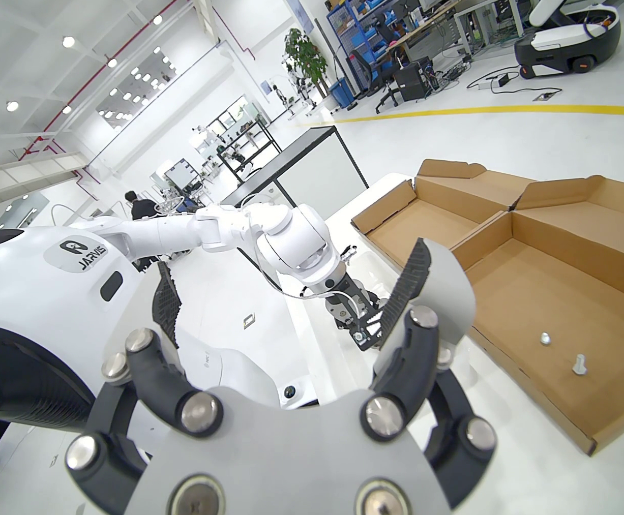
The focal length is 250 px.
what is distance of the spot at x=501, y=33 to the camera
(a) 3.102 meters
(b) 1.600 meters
(a)
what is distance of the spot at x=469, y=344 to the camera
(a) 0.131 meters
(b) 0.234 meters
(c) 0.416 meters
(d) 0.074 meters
(c)
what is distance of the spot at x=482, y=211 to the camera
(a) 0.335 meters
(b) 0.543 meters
(b)
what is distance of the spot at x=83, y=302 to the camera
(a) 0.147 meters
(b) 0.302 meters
(b)
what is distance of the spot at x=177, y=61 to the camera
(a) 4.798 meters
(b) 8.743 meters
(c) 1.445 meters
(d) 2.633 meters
(a)
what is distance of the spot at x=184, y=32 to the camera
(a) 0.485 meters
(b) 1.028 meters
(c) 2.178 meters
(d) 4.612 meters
(d)
